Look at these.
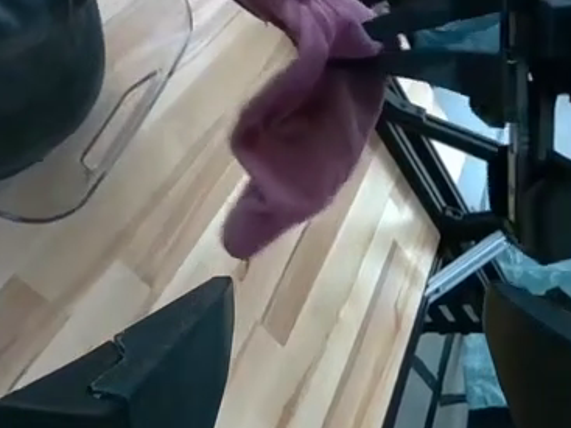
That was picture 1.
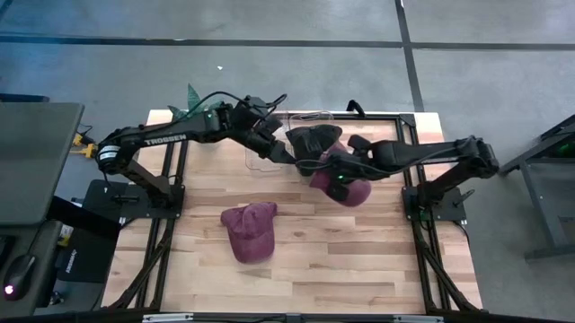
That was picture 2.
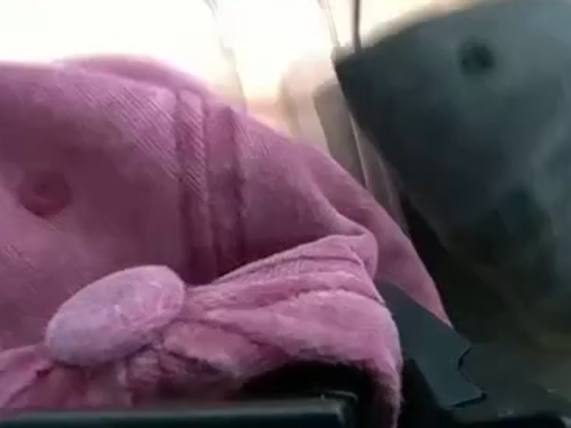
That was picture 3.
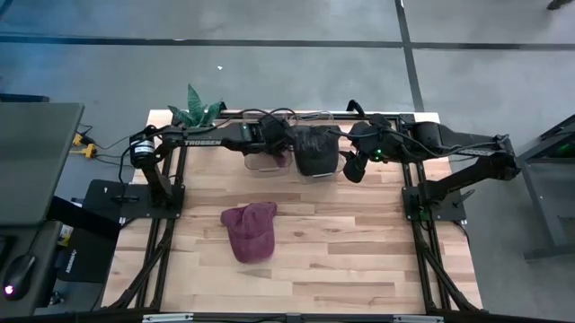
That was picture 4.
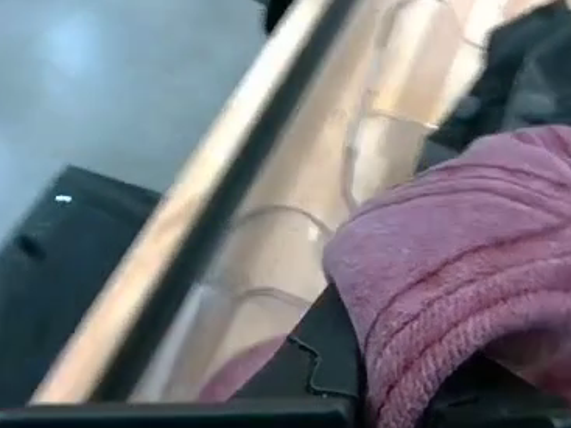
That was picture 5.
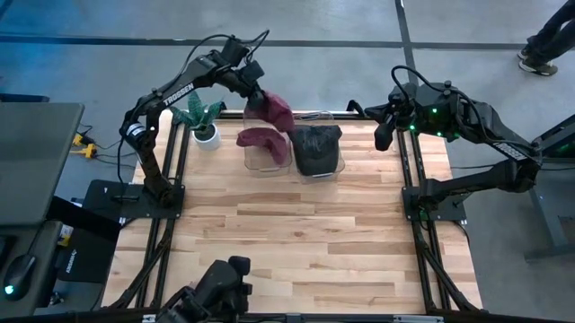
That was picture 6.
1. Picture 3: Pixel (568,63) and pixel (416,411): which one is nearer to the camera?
Pixel (416,411).
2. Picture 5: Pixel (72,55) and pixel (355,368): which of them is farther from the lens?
Pixel (72,55).
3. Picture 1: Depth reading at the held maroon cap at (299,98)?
21.3 cm.
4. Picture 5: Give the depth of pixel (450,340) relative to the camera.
6.5 cm.
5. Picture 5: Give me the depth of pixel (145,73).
131.2 cm.
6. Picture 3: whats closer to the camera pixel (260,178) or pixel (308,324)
Pixel (308,324).
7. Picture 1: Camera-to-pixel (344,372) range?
52.3 cm.
